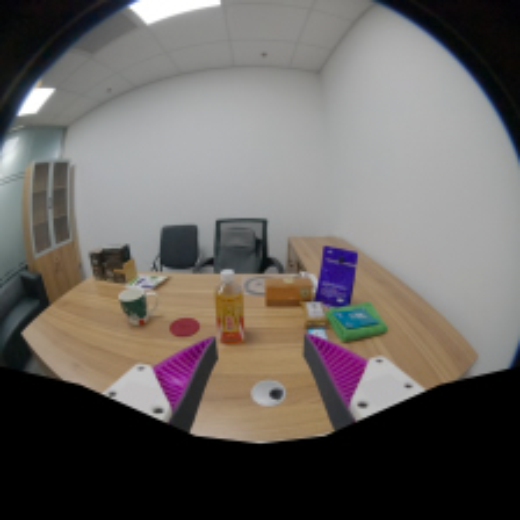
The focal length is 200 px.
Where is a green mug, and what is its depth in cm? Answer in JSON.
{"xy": [133, 300], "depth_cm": 47.3}
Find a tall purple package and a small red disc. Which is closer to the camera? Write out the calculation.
Tall purple package: pixel (337, 265), depth ≈ 62.2 cm
Small red disc: pixel (184, 326), depth ≈ 52.9 cm
Depths: 52.9 < 62.2
Answer: small red disc
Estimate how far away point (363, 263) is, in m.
1.085
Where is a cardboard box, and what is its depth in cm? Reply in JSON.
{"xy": [289, 291], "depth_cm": 64.0}
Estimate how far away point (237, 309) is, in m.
0.450
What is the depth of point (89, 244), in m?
1.930
